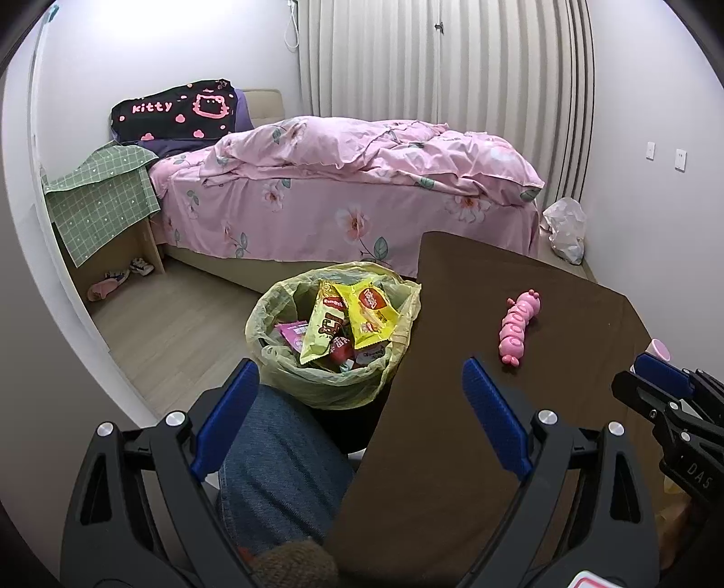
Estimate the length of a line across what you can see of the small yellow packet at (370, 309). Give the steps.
True span ~ 5.8 cm
Opposite edges: (349, 316), (390, 304)
Span in the image = sqrt((390 - 349)**2 + (316 - 304)**2) = 43 px
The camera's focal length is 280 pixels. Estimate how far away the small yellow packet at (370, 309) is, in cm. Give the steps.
Distance = focal length * true span / span in the image = 280 * 5.8 / 43 = 37.8 cm
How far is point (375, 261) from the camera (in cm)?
79.1
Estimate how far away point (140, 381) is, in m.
0.785
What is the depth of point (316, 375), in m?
0.284
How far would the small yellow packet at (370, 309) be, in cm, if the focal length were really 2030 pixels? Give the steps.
Distance = focal length * true span / span in the image = 2030 * 5.8 / 43 = 273.8 cm
